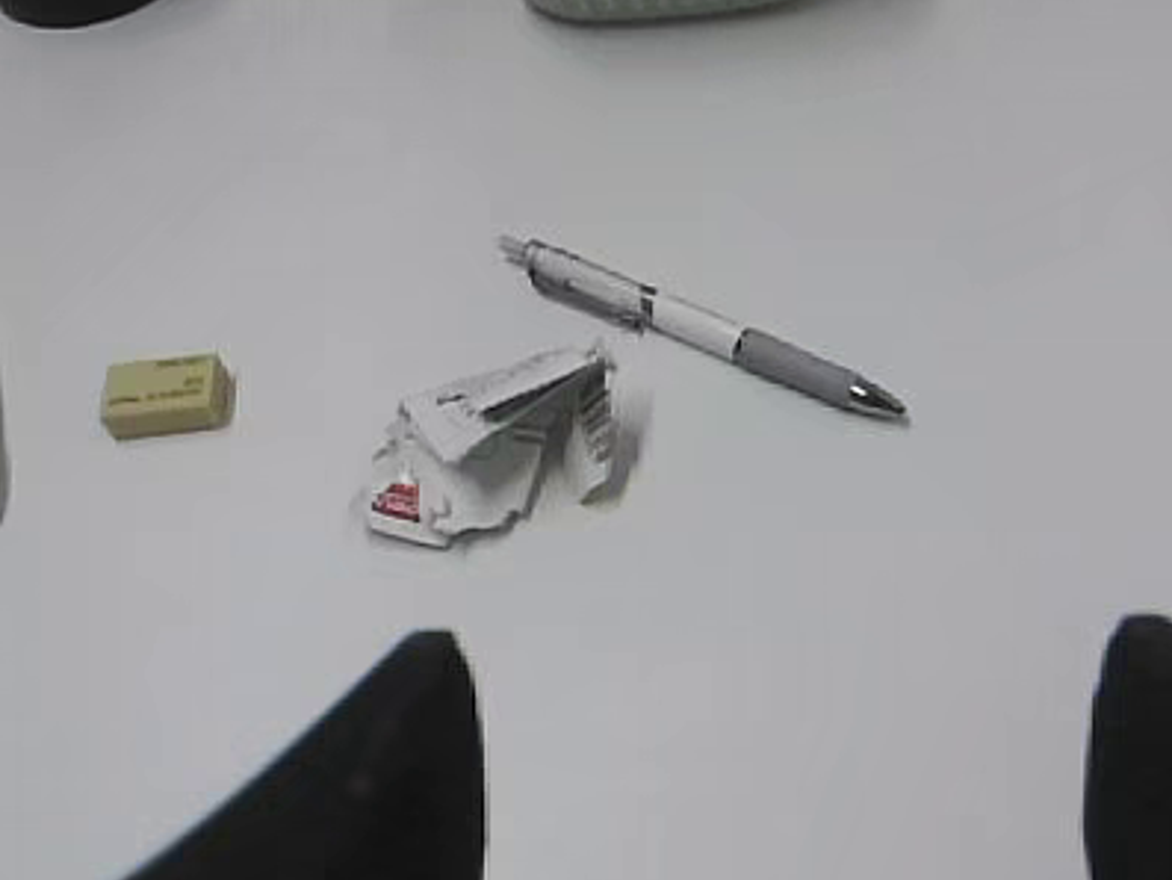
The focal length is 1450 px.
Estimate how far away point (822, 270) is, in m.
0.460
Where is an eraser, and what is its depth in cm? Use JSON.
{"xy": [178, 394], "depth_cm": 42.7}
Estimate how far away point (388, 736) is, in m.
0.097
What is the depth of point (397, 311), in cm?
45.8
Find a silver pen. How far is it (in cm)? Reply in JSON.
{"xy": [571, 279], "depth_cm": 45.3}
